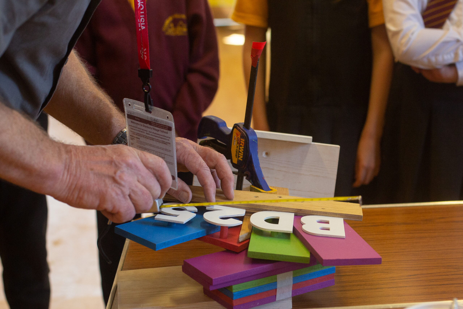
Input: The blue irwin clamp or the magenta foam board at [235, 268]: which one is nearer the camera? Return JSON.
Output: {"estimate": "magenta foam board"}
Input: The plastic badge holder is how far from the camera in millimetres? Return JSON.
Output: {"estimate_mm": 618}
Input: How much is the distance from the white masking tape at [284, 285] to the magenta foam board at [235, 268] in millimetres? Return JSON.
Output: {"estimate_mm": 70}
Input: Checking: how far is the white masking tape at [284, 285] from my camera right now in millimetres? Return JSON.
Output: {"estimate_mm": 595}
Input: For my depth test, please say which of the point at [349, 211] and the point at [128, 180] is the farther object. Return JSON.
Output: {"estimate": "point at [349, 211]"}
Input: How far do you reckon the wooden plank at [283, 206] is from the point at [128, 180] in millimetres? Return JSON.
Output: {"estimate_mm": 226}
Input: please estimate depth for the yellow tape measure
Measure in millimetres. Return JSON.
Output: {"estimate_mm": 616}
